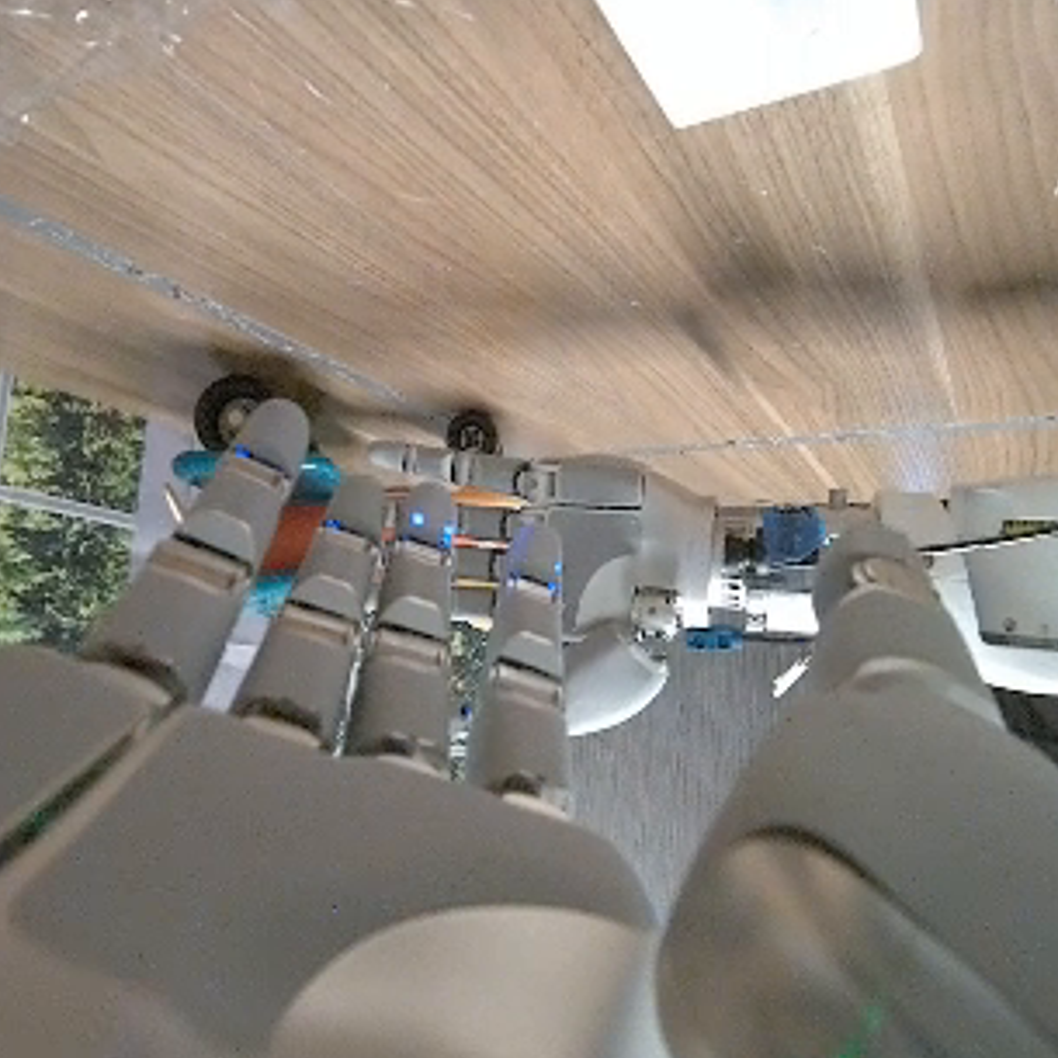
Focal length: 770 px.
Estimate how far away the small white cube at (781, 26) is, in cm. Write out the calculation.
Real size ≈ 6.0 cm
Edge pixels: (612, 26), (917, 26)
Size in pixels = 917 - 612 = 305 px
Depth = focal length * real size / size in pixels = 770 * 6.0 / 305 = 15.1 cm
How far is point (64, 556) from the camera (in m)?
0.626
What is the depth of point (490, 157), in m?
0.290
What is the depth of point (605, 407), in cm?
55.9
